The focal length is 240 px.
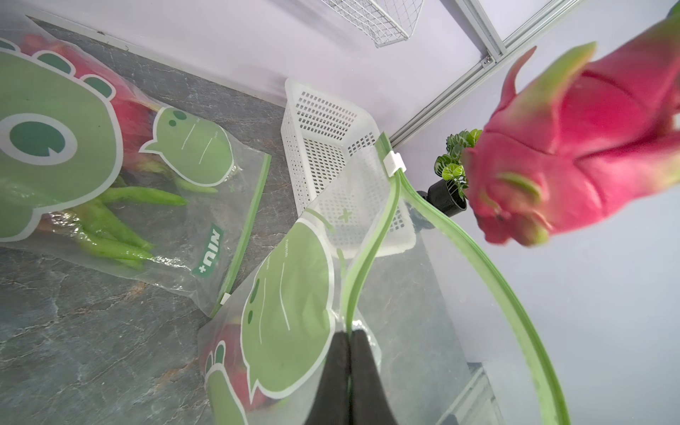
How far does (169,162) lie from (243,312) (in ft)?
0.645

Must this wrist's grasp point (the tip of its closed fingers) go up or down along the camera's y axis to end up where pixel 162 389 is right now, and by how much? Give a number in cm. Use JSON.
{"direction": "down", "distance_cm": 13.7}

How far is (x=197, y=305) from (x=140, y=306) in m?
0.059

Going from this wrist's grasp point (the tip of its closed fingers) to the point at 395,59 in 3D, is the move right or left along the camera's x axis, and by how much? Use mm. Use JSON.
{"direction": "right", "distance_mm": 133}

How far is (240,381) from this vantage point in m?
0.192

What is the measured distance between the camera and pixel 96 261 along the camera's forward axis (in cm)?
25.9

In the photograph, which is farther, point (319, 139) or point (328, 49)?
point (319, 139)

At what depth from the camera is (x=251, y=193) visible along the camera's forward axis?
391 mm

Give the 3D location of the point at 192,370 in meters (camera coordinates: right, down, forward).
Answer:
(-0.182, 0.181, 0.287)

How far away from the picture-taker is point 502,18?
581 millimetres

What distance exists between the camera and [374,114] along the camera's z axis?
77.5cm

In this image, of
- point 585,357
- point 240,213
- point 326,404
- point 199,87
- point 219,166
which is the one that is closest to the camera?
point 326,404

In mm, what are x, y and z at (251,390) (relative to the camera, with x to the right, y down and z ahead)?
(-66, 123, 173)

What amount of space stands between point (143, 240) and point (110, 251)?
31 mm

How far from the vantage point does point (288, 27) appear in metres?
0.471

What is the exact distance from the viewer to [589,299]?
53.5cm

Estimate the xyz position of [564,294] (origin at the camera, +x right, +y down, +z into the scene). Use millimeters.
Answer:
(522, 189, 564)

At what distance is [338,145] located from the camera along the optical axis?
652mm

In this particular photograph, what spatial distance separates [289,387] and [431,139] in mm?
814

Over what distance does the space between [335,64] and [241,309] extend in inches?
21.47

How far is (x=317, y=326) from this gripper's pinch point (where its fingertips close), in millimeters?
45

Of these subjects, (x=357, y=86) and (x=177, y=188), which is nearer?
(x=177, y=188)

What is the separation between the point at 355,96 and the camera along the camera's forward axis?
0.685m

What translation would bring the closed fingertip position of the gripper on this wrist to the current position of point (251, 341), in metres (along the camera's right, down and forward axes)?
(-0.073, 0.049, 0.096)

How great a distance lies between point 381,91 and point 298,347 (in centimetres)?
69.2

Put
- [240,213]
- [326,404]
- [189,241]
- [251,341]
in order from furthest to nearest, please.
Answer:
1. [240,213]
2. [189,241]
3. [251,341]
4. [326,404]
